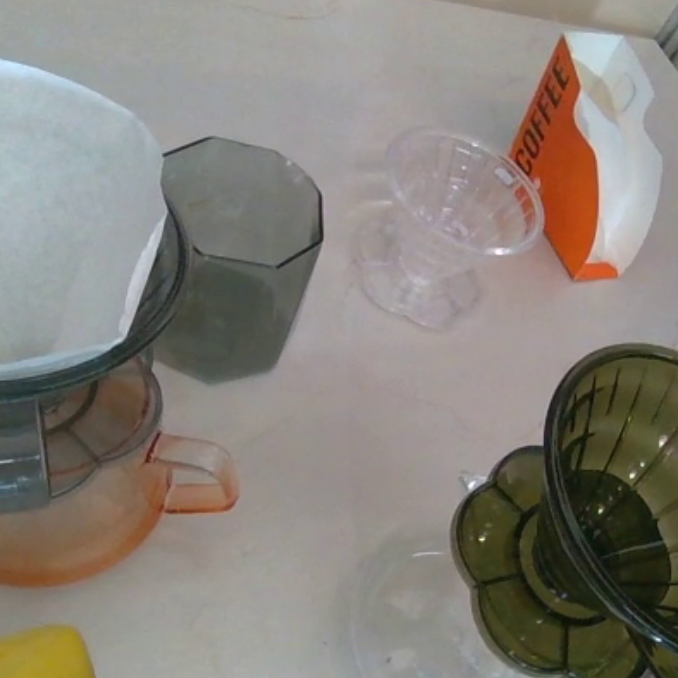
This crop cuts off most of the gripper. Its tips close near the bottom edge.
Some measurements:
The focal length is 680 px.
- Tell me whether the white paper filter seen at <6, 150> is left or right of the end effector.
- To line up with the white paper filter seen at <6, 150>, the gripper must shift left.
- how far forward along the gripper's axis is the white paper filter seen at <6, 150> relative to the finger tips
Report lengths in cm. Roughly is fine.
- Only counting the approach direction, the white paper filter seen at <6, 150> is forward of the fingertip plane by 13 cm.
- vertical offset, wrist-cam image, gripper line to the white paper filter seen at <6, 150>
Report lengths in cm. Roughly is fine.
- The TCP, moving up or down in the tool frame to center on the white paper filter seen at <6, 150>, needs to go 6 cm up.
